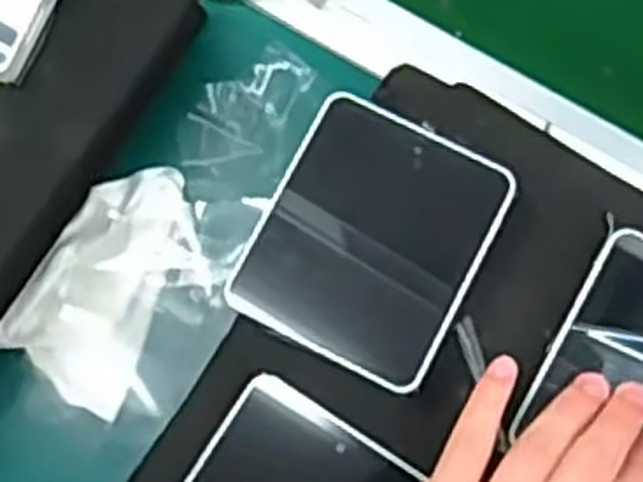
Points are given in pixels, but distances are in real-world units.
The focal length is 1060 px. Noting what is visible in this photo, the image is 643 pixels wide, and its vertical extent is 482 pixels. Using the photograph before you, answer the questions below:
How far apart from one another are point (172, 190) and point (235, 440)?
0.185 meters

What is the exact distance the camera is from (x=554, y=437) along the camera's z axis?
36.8 centimetres

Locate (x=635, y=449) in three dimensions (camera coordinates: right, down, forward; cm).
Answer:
(11.3, 7.5, 37.9)

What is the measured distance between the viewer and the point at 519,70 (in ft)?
1.896

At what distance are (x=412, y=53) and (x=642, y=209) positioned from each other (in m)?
0.190

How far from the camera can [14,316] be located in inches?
22.13

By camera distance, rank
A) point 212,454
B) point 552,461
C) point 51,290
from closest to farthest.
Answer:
point 552,461 < point 212,454 < point 51,290

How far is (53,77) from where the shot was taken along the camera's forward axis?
52.2 cm

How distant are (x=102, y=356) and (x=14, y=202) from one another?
9.7 cm

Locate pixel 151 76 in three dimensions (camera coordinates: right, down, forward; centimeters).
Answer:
(-8.7, -8.5, 55.0)

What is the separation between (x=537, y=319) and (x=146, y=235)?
0.230m

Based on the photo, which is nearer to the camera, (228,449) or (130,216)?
(228,449)

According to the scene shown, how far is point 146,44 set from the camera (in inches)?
20.62

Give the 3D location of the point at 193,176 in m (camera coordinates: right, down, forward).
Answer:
(-0.068, -0.035, 0.577)

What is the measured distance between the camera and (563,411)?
38.2cm

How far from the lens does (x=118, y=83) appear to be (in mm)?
521

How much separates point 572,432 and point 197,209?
253 millimetres

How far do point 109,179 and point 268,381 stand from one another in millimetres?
195

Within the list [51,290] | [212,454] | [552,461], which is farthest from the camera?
[51,290]

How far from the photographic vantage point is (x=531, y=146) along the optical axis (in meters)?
0.447

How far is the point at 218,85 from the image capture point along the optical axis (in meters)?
0.577

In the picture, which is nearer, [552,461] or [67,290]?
[552,461]

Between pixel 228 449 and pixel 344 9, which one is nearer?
pixel 228 449
